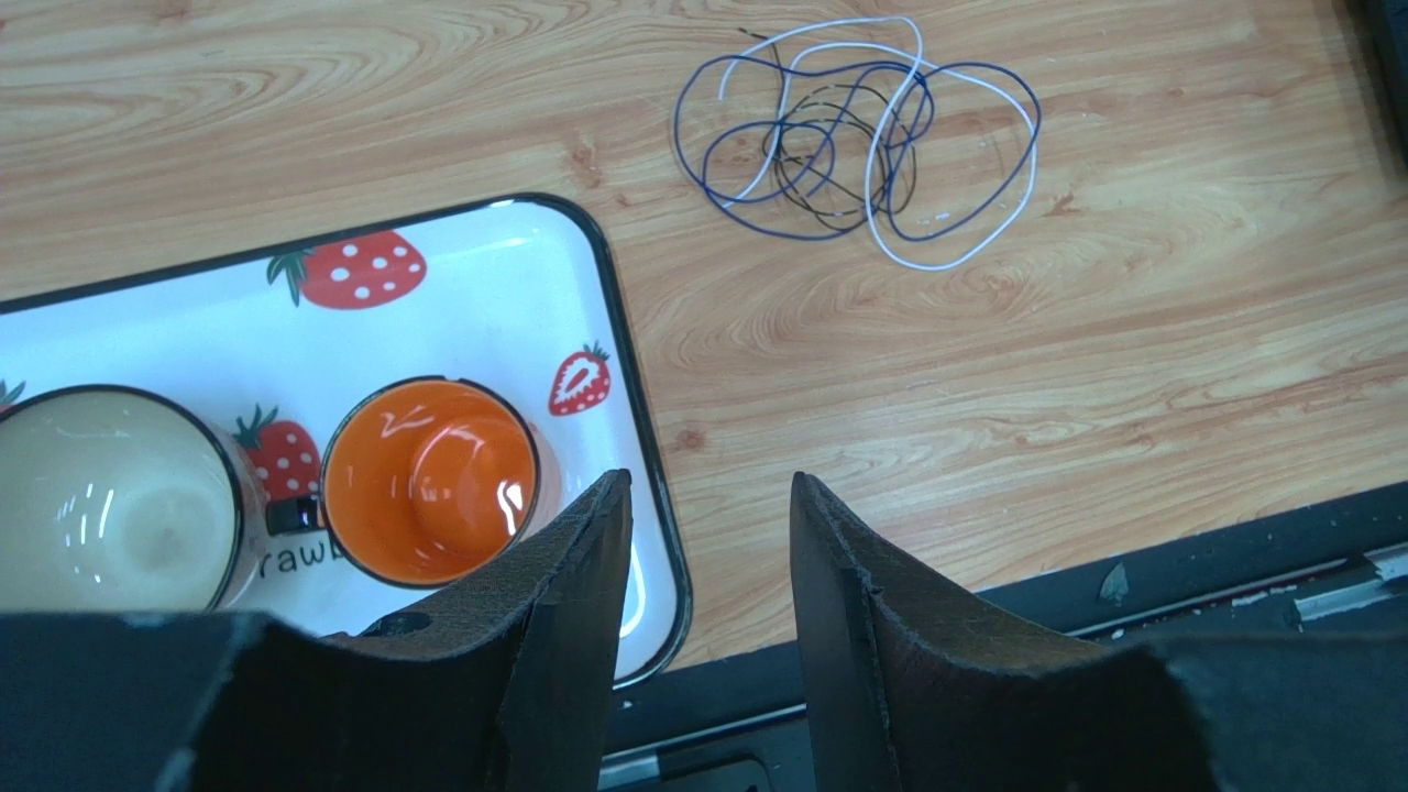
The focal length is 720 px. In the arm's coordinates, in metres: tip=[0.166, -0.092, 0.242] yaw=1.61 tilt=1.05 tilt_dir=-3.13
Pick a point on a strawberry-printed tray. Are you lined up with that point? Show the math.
Strawberry-printed tray: pixel (495, 297)
Spot straight below the gripper: (689, 516)
Offset right in the image ≈ -0.109 m
Offset up in the image ≈ 0.116 m
Image right, in the arm's axes = (cos(yaw), sin(yaw)) = (cos(1.61), sin(1.61)) = (-0.039, 0.999)
Image up, in the arm's axes = (-sin(yaw), cos(yaw)) = (-0.999, -0.039)
Move = offset right × image right + offset up × image up = -0.109 × (-0.039, 0.999) + 0.116 × (-0.999, -0.039) = (-0.112, -0.113) m
Goal = tip + move = (0.166, -0.092) + (-0.112, -0.113) = (0.054, -0.205) m
Distance to move = √((-0.112)² + (-0.113)²) = 0.159 m
Lined up (within 0.02 m)? 0.159 ≥ 0.02, so no
